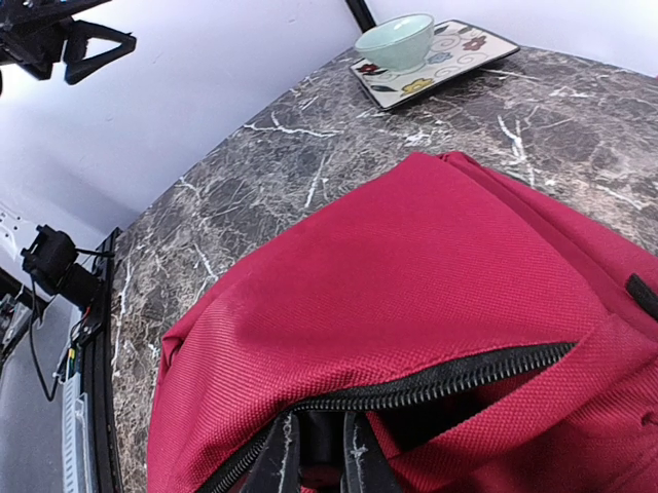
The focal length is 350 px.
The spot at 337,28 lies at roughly 68.6 cm from the camera.
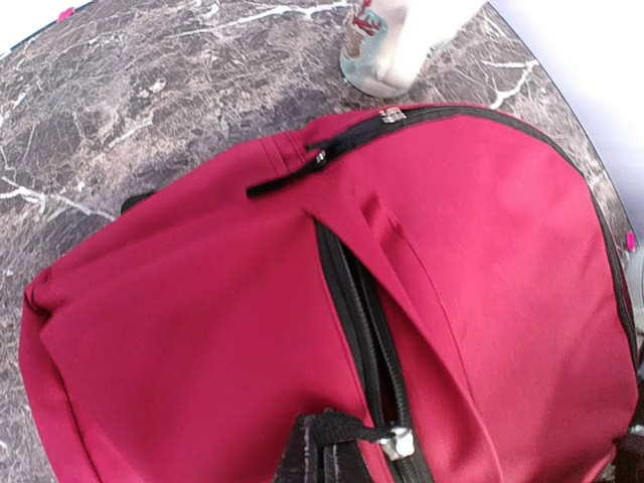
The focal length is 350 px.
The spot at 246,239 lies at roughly 14.4 cm from the camera.
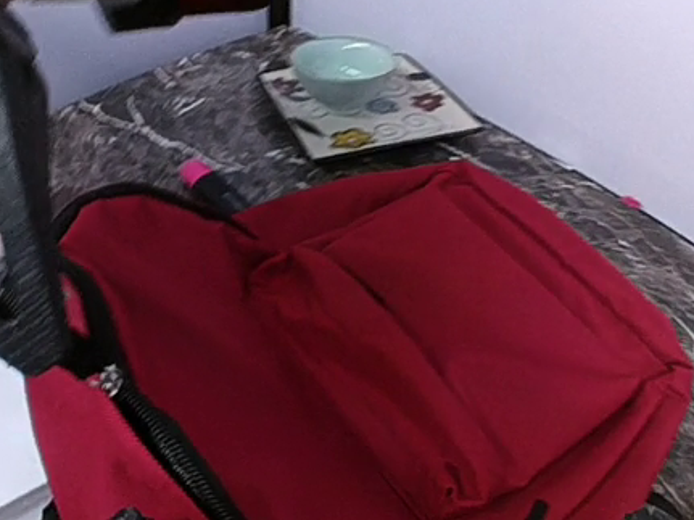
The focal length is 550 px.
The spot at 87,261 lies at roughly 28.0 cm from the camera.
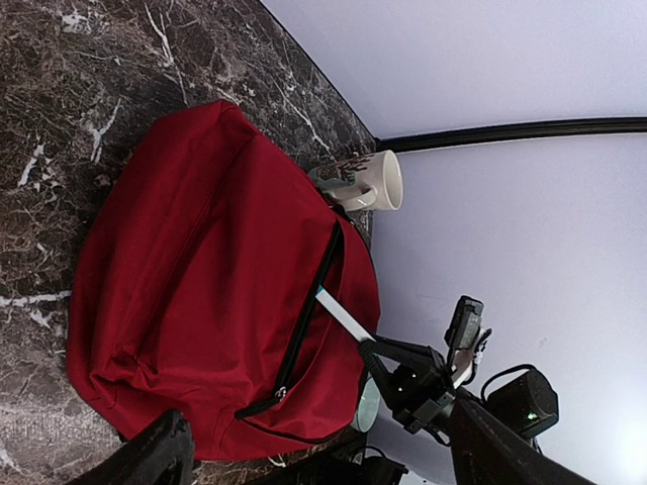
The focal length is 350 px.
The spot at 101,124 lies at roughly 26.0 cm from the camera.
